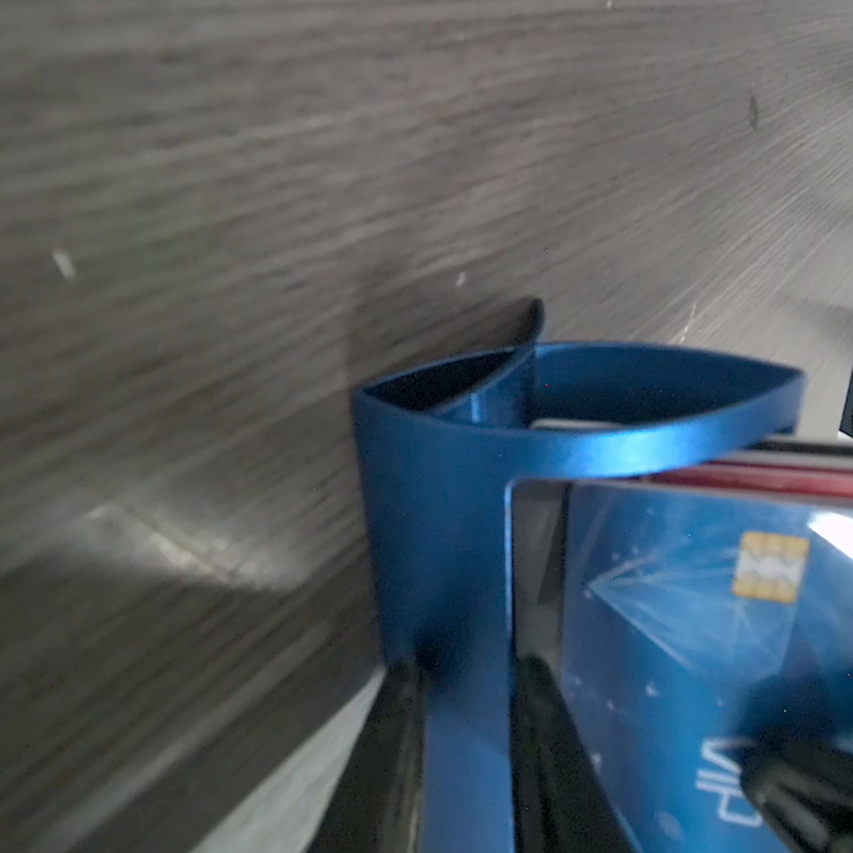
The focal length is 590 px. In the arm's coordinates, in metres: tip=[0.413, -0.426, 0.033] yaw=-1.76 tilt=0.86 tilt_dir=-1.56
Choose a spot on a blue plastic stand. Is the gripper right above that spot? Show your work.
Blue plastic stand: pixel (419, 510)
Spot straight below the gripper: (447, 701)
Offset right in the picture ≈ -0.007 m
Offset up in the picture ≈ 0.037 m
Picture right, in the arm's axes = (cos(yaw), sin(yaw)) = (cos(-1.76), sin(-1.76)) = (-0.188, -0.982)
Picture up, in the arm's axes = (-sin(yaw), cos(yaw)) = (0.982, -0.188)
Move = offset right × picture right + offset up × picture up = -0.007 × (-0.188, -0.982) + 0.037 × (0.982, -0.188) = (0.038, 0.000) m
New position = tip + move = (0.413, -0.426) + (0.038, 0.000) = (0.451, -0.426) m
Length of the move = √(0.038² + 0.000²) = 0.038 m
Lined up (within 0.02 m)? 0.038 ≥ 0.02, so no
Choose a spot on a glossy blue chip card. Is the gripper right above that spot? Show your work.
Glossy blue chip card: pixel (677, 657)
Spot straight below the gripper: (447, 701)
Offset right in the picture ≈ 0.015 m
Offset up in the picture ≈ 0.016 m
Picture right, in the arm's axes = (cos(yaw), sin(yaw)) = (cos(-1.76), sin(-1.76)) = (-0.188, -0.982)
Picture up, in the arm's axes = (-sin(yaw), cos(yaw)) = (0.982, -0.188)
Move = offset right × picture right + offset up × picture up = 0.015 × (-0.188, -0.982) + 0.016 × (0.982, -0.188) = (0.013, -0.018) m
New position = tip + move = (0.413, -0.426) + (0.013, -0.018) = (0.426, -0.444) m
Length of the move = √(0.013² + (-0.018)²) = 0.022 m
Lined up (within 0.02 m)? 0.022 ≥ 0.02, so no
